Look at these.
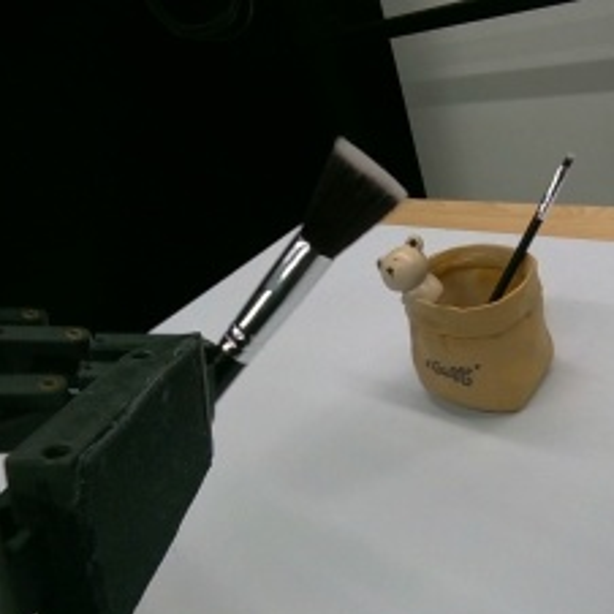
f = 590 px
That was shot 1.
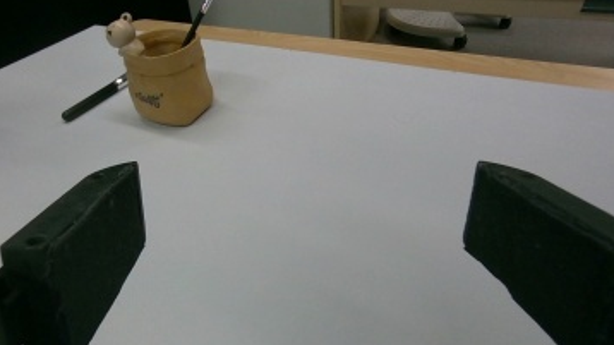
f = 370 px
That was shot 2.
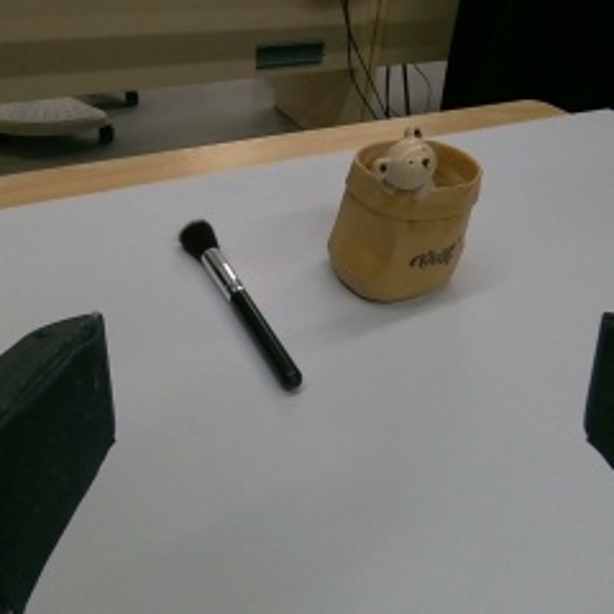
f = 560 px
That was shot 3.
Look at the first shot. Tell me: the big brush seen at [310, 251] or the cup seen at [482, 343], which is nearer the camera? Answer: the big brush
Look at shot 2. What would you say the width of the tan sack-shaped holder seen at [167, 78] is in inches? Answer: 3.0 inches
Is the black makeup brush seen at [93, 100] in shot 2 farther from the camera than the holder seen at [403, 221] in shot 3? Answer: yes
